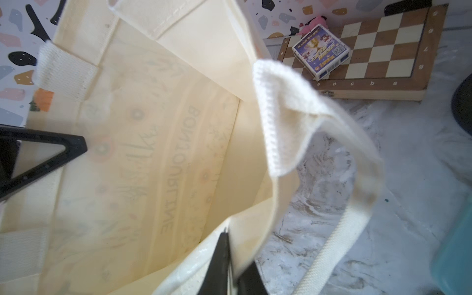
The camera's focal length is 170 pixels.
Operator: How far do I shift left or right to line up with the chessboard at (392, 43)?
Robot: About 23.8 cm right.
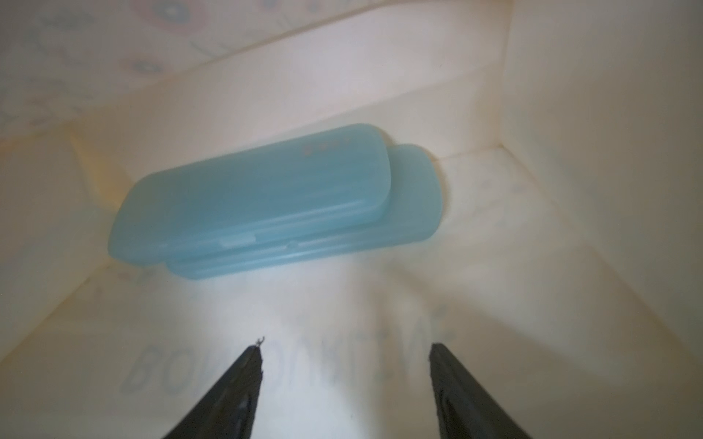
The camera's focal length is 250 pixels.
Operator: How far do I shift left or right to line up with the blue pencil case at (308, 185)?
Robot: About 2.7 cm left.
